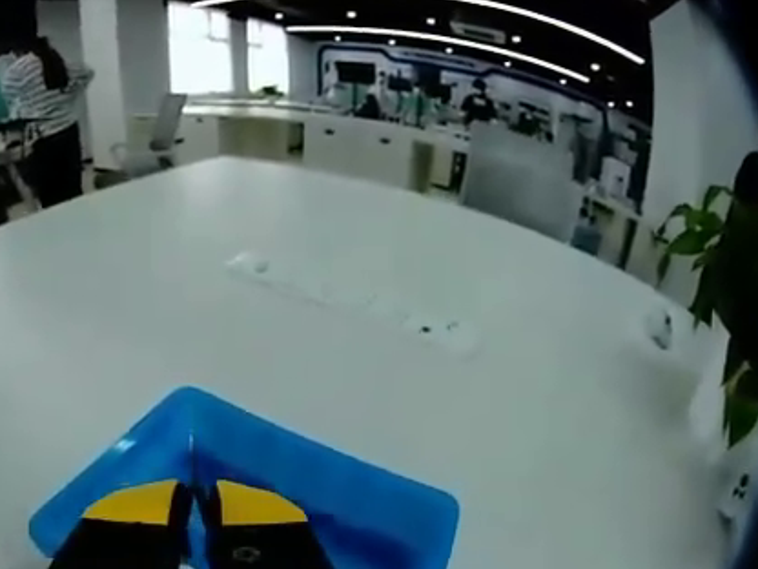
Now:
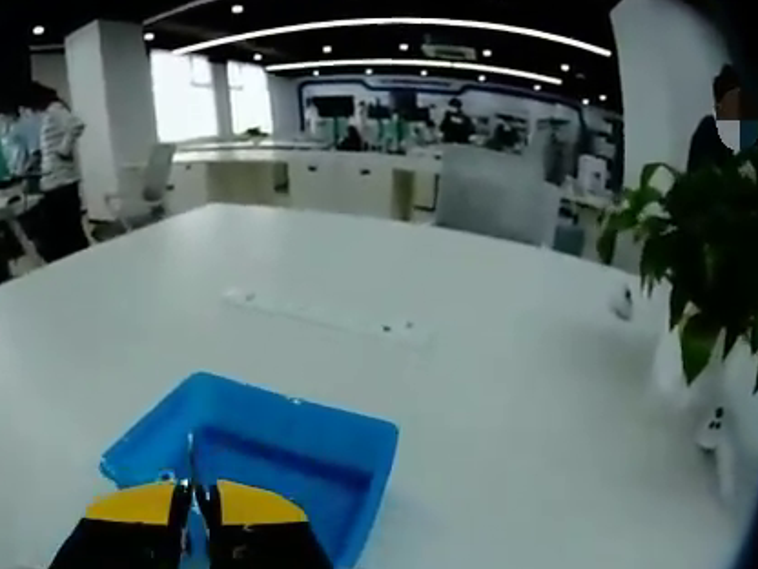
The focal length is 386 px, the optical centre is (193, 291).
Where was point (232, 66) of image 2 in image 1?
[252, 23]
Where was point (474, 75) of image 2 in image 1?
[500, 60]
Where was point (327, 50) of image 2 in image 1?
[351, 15]
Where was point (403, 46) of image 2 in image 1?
[430, 20]
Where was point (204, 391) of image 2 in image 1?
[196, 411]
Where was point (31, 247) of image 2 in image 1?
[29, 194]
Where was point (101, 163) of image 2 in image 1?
[109, 111]
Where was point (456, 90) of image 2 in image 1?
[480, 72]
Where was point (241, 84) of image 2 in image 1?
[260, 42]
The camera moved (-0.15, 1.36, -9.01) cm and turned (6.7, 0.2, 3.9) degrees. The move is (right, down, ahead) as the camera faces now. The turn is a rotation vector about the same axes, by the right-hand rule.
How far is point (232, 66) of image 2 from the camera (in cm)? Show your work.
In image 1: (252, 23)
Lens distortion: too large to triangulate
Depth ≈ 467.5 cm
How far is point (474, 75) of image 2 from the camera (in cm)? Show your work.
In image 1: (500, 60)
Lens distortion: too large to triangulate
Depth ≈ 337.2 cm
